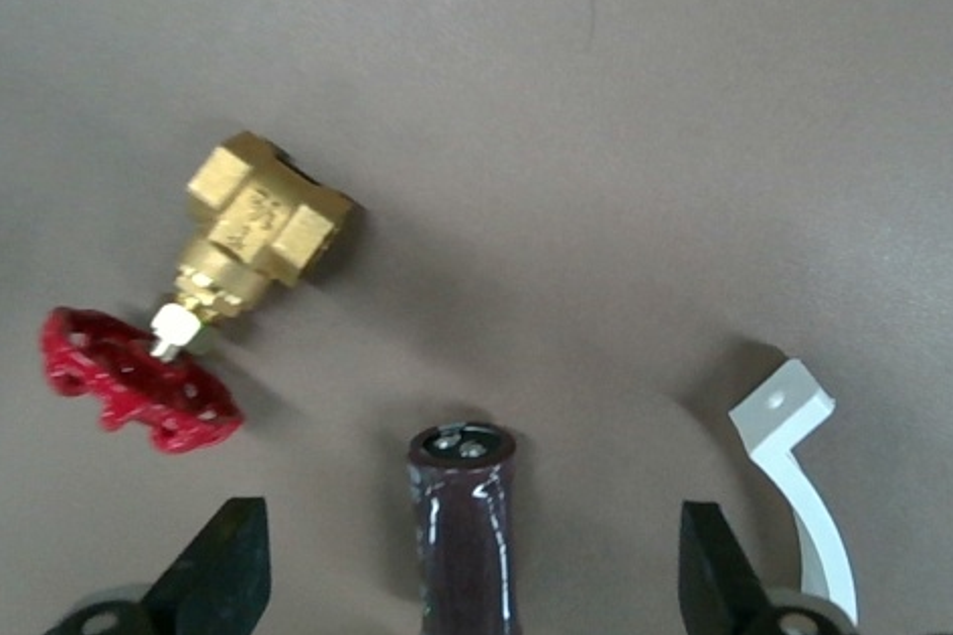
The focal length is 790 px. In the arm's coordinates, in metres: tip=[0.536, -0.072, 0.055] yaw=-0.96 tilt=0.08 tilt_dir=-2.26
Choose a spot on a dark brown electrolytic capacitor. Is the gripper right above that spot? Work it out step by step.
Dark brown electrolytic capacitor: pixel (466, 547)
Going straight down, the gripper lands at: (479, 471)
Gap right in the image ≈ -0.004 m
Gap up in the image ≈ -0.020 m
Image right, in the arm's axes = (cos(yaw), sin(yaw)) = (cos(-0.96), sin(-0.96)) = (0.574, -0.819)
Image up, in the arm's axes = (-sin(yaw), cos(yaw)) = (0.819, 0.574)
Move = gap right · image right + gap up · image up = -0.004 · (0.574, -0.819) + (-0.020) · (0.819, 0.574) = (-0.019, -0.008) m
New position = tip + move = (0.536, -0.072) + (-0.019, -0.008) = (0.517, -0.080) m
Distance to move = √((-0.019)² + (-0.008)²) = 0.021 m
Lined up (within 0.02 m)? 0.021 ≥ 0.02, so no
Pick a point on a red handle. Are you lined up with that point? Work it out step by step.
Red handle: pixel (170, 395)
Going straight down, the gripper lands at: (479, 471)
Gap right in the image ≈ -0.072 m
Gap up in the image ≈ 0.026 m
Image right, in the arm's axes = (cos(yaw), sin(yaw)) = (cos(-0.96), sin(-0.96)) = (0.574, -0.819)
Image up, in the arm's axes = (-sin(yaw), cos(yaw)) = (0.819, 0.574)
Move = gap right · image right + gap up · image up = -0.072 · (0.574, -0.819) + 0.026 · (0.819, 0.574) = (-0.020, 0.074) m
New position = tip + move = (0.536, -0.072) + (-0.020, 0.074) = (0.516, 0.002) m
Distance to move = √((-0.020)² + 0.074²) = 0.077 m
Lined up (within 0.02 m)? 0.077 ≥ 0.02, so no
